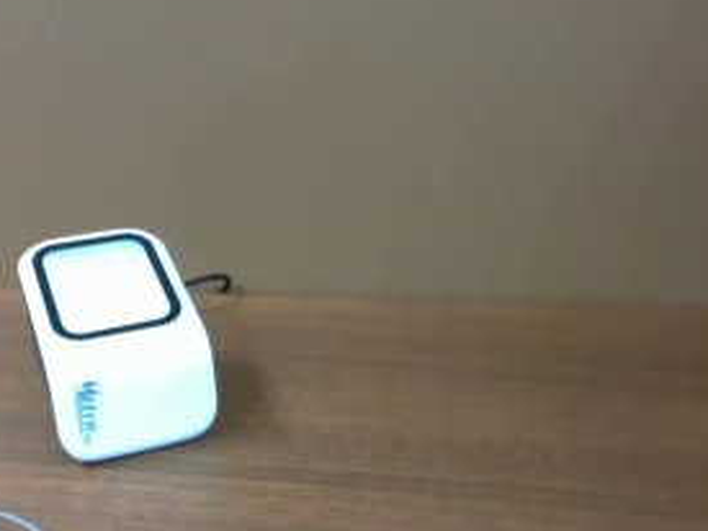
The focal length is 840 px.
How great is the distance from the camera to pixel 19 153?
60.0 cm

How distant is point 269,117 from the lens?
0.586 metres

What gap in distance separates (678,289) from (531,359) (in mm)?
143

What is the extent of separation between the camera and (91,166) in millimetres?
603

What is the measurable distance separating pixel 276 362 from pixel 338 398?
5.9 cm

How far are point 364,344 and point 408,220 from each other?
0.101 metres

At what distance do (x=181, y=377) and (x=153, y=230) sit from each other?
8.26 inches

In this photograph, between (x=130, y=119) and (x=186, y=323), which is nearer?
(x=186, y=323)

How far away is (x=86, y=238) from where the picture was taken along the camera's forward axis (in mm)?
495

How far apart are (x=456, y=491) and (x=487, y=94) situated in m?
0.275

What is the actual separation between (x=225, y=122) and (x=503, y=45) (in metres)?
0.191

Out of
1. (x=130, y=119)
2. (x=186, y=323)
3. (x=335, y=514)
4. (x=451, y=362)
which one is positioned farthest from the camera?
(x=130, y=119)

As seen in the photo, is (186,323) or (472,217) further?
(472,217)

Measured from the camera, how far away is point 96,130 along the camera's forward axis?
1.945 feet

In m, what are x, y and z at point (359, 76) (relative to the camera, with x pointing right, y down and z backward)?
(0.001, -0.126, -0.575)

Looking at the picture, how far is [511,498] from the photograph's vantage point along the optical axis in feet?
1.376

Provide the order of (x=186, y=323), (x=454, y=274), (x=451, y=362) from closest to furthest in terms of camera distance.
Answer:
(x=186, y=323), (x=451, y=362), (x=454, y=274)

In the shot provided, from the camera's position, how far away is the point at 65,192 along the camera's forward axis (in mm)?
611

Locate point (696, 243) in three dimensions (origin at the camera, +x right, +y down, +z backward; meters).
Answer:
(0.233, -0.014, -0.614)

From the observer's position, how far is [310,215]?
2.013 feet

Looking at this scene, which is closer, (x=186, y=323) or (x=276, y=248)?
(x=186, y=323)

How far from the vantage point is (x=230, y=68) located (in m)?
0.574

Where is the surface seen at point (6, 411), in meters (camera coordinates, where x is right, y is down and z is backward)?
(-0.209, 0.087, -0.475)
